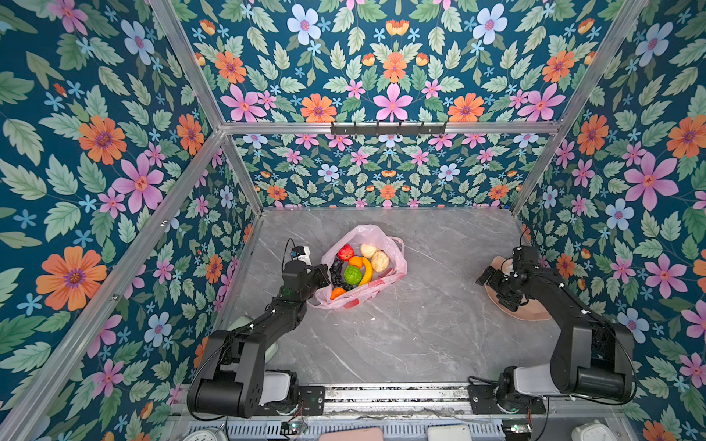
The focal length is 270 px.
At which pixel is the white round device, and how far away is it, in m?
(595, 430), 0.680 m
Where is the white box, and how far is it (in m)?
(459, 431), 0.689 m
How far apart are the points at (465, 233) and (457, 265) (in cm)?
17.0
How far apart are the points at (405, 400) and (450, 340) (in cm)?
22.7
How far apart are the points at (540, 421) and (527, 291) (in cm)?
39.3
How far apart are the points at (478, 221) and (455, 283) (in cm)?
34.9
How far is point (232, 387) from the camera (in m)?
0.426
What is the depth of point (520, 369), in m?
0.652
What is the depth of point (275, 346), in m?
0.830
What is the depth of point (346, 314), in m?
0.919
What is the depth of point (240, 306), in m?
0.942
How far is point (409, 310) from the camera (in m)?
0.934
